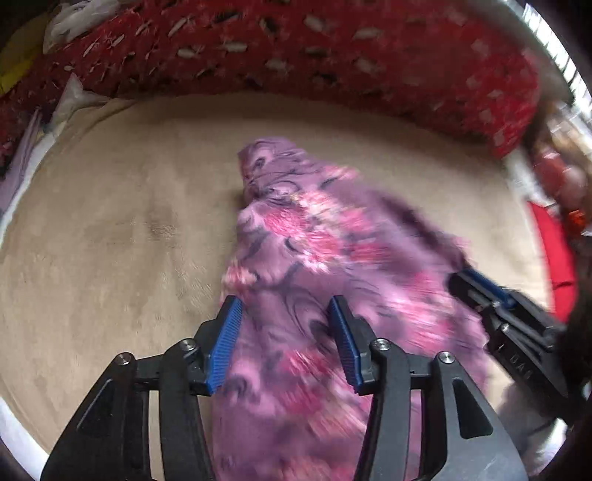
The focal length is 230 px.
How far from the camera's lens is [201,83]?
0.285 meters

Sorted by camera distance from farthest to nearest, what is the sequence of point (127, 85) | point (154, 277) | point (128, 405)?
1. point (127, 85)
2. point (154, 277)
3. point (128, 405)

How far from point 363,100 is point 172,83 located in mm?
331

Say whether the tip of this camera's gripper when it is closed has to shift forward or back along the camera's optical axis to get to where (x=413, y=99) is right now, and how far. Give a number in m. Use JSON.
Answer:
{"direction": "forward", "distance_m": 0.163}

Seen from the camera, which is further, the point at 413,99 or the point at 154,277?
the point at 413,99

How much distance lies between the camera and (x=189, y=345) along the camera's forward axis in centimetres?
7.5

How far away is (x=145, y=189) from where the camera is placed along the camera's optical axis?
0.202m

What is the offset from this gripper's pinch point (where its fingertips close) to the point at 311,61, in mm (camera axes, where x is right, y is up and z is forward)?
(34, 311, 131)

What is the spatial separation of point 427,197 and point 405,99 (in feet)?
0.705

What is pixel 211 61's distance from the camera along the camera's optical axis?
0.252 m

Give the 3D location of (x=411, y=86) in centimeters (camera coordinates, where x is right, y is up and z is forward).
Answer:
(20.7, 26.5, 27.3)

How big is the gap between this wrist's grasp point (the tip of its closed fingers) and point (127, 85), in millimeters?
447

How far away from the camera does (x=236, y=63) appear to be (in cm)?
26.1

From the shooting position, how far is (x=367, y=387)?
65 mm

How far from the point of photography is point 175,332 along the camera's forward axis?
0.463ft

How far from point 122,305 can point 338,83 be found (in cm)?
41.1

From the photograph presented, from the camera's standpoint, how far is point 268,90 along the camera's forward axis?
0.309 metres

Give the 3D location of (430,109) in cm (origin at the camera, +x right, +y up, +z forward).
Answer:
(26.1, 24.7, 30.2)

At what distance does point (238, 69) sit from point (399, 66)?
0.257m

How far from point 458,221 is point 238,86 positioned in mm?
379

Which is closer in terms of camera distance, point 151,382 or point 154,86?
point 151,382

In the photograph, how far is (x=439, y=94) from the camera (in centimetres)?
26.9

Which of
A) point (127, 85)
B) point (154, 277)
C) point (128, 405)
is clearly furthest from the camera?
point (127, 85)

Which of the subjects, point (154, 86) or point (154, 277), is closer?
point (154, 277)

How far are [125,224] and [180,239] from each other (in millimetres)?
75

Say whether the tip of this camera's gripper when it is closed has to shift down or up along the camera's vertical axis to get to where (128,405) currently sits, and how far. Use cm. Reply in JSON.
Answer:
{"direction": "down", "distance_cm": 1.9}

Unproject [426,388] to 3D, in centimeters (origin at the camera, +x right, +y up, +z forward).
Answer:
(5.3, -5.6, 6.2)
